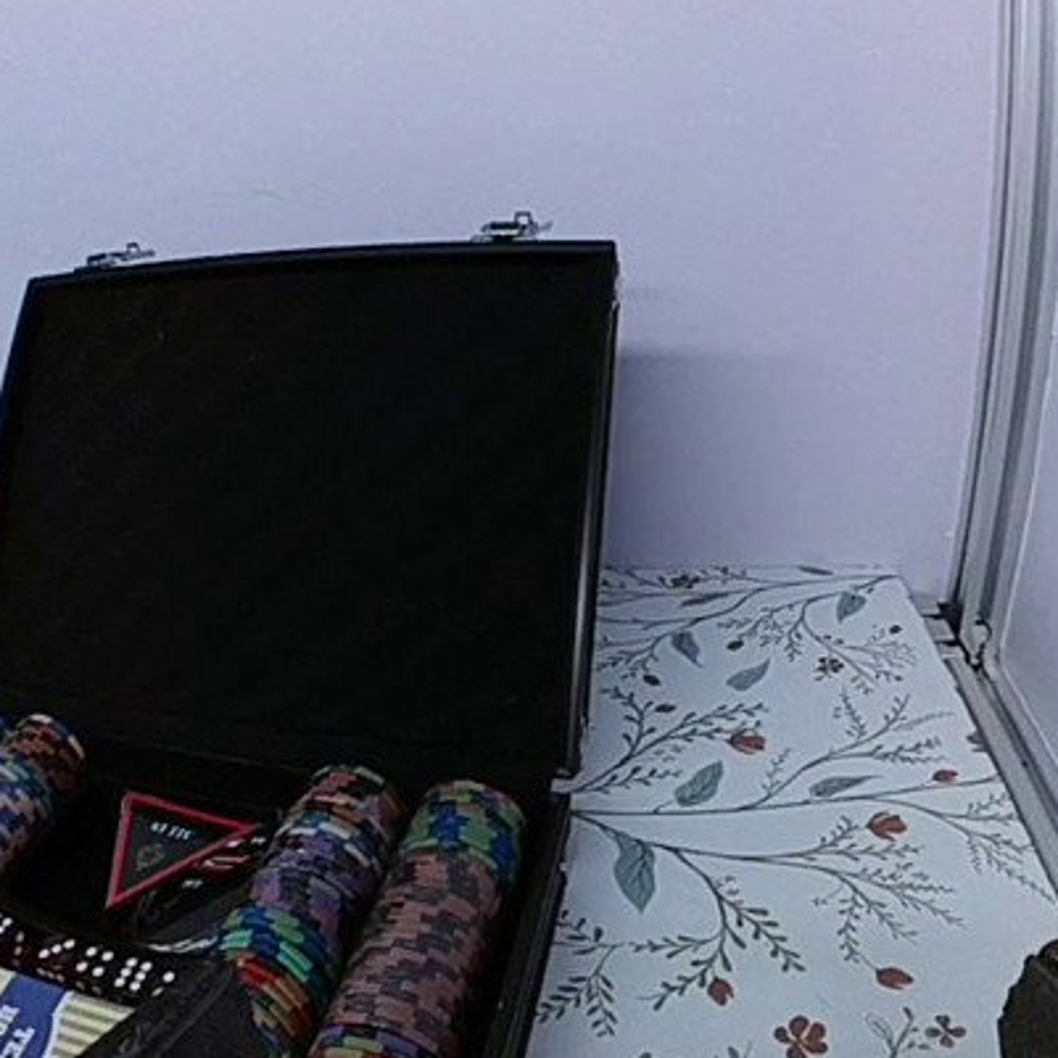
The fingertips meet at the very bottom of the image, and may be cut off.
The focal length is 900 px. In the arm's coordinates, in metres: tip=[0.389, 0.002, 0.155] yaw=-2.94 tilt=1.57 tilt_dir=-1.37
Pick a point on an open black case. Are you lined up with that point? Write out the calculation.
Open black case: pixel (302, 507)
Where the gripper would land, going straight down: below the image
Gap right in the image ~ -0.127 m
Gap up in the image ~ 0.254 m
Image right, in the arm's axes = (cos(yaw), sin(yaw)) = (cos(-2.94), sin(-2.94)) = (-0.980, -0.200)
Image up, in the arm's axes = (-sin(yaw), cos(yaw)) = (0.200, -0.980)
Move = gap right * image right + gap up * image up = -0.127 * (-0.980, -0.200) + 0.254 * (0.200, -0.980) = (0.175, -0.224) m
Target = tip + move = (0.389, 0.002) + (0.175, -0.224) = (0.564, -0.222) m
Distance to move = sqrt(0.175**2 + (-0.224)**2) = 0.284 m
Lined up (within 0.02 m)? 0.284 >= 0.02, so no
